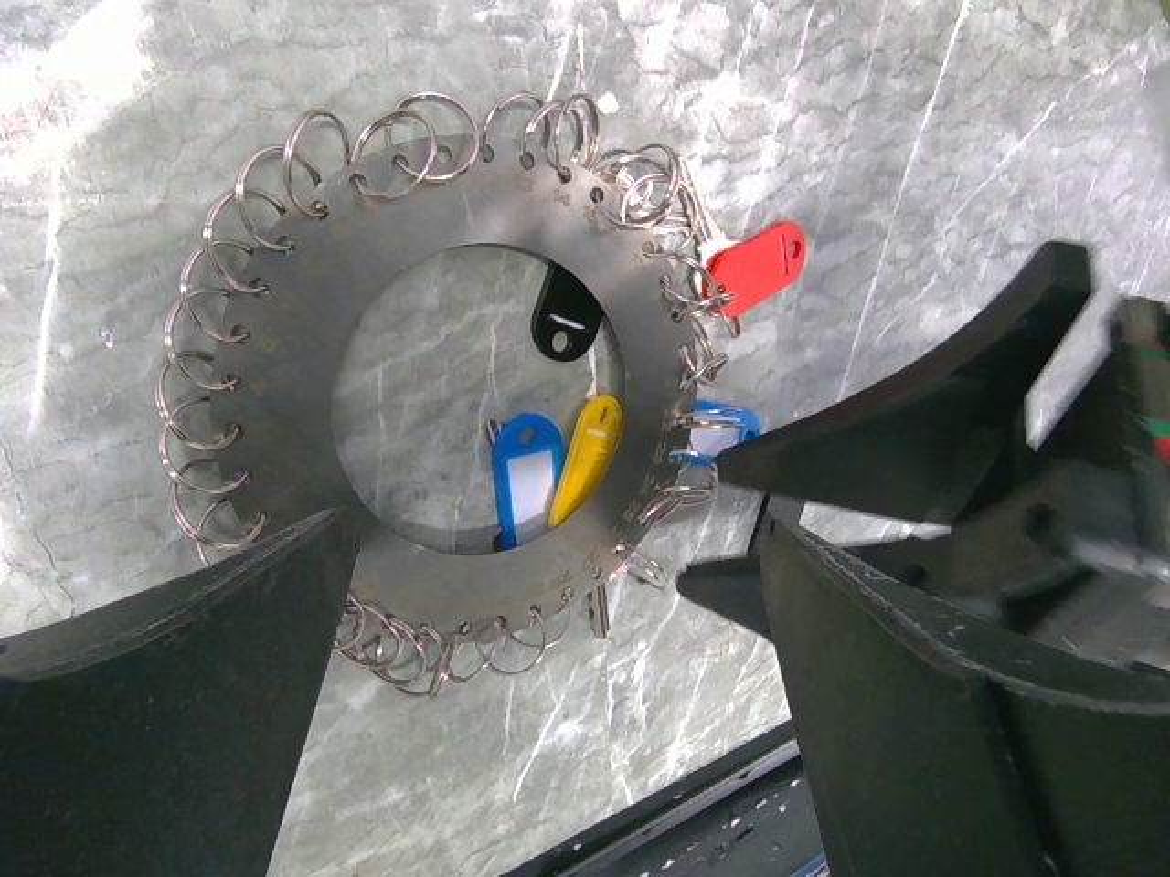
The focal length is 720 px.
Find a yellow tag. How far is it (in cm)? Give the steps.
Pixel: (598, 424)
Endpoints: (569, 515), (608, 398)
Apparent size = √((608 - 569)² + (515 - 398)²) = 123 px
Real size ≈ 3.8 cm
Depth = focal length × real size / apparent size = 720 × 3.8 / 123 = 22.2 cm
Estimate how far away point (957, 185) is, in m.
0.300
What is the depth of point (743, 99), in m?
0.230
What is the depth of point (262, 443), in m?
0.175
